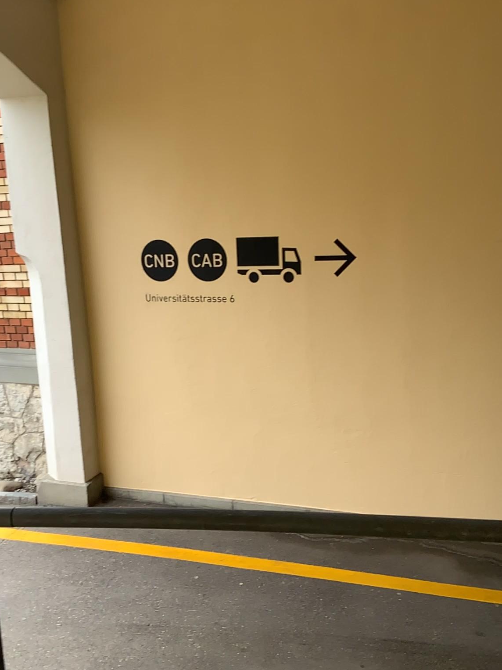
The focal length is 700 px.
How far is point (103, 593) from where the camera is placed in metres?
4.51

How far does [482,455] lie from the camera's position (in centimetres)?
496

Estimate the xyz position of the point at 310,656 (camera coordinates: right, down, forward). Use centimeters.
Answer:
(33, 177, 382)

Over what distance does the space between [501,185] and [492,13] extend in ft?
3.40

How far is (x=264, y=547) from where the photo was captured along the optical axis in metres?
4.82

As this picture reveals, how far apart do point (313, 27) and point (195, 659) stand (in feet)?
13.3

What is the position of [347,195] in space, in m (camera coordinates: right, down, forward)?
(0.67, -0.97, 4.93)

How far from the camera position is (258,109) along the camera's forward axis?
198 inches

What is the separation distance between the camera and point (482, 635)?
3.98 m

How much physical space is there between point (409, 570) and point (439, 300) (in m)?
1.83

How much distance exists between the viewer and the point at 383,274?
195 inches

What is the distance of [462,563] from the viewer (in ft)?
15.4

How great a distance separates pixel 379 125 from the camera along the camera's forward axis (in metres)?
4.76

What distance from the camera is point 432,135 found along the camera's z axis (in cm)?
466

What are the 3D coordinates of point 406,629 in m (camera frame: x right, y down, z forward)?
(0.90, 1.71, 4.04)

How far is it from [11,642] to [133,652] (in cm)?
72
